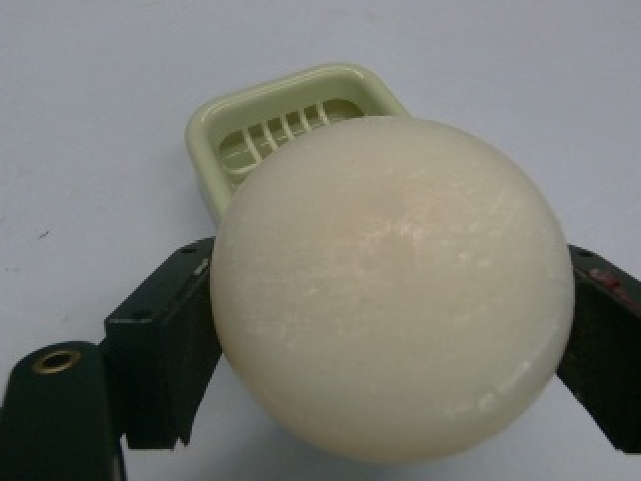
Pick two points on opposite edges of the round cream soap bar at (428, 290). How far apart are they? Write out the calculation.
True size ≈ 6.0 cm
Edge pixels: (213, 290), (571, 290)
Size in the image = 571 − 213 = 358 px
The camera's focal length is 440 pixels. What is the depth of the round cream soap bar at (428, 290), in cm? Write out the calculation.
Depth = focal length × true size ÷ size in the image = 440 × 6.0 ÷ 358 = 7.4 cm
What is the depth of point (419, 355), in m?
0.07
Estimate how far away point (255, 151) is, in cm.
18.2
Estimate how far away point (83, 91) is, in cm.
21.6
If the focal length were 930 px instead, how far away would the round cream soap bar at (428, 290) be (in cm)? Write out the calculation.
Depth = focal length × true size ÷ size in the image = 930 × 6.0 ÷ 358 = 15.6 cm
